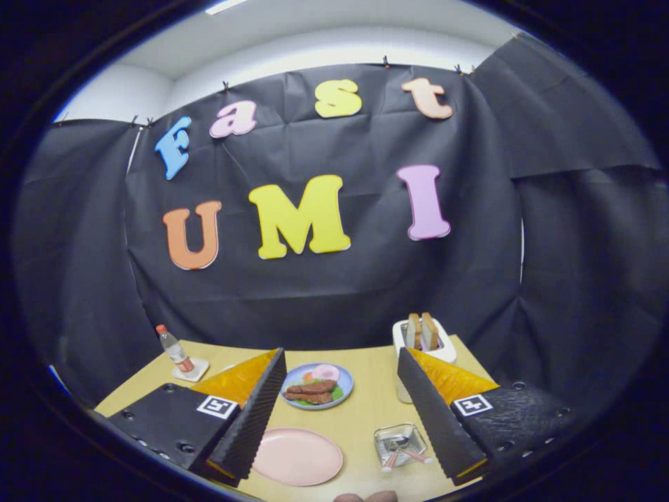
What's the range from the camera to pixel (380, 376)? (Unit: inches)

I'd estimate 20.2 inches.

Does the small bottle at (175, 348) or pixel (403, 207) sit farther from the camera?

Looks like pixel (403, 207).

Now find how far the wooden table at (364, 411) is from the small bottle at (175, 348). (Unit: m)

About 0.561 meters.

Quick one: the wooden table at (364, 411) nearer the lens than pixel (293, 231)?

yes

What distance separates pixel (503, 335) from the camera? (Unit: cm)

Roughly 69.8 centimeters.

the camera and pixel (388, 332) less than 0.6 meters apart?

no

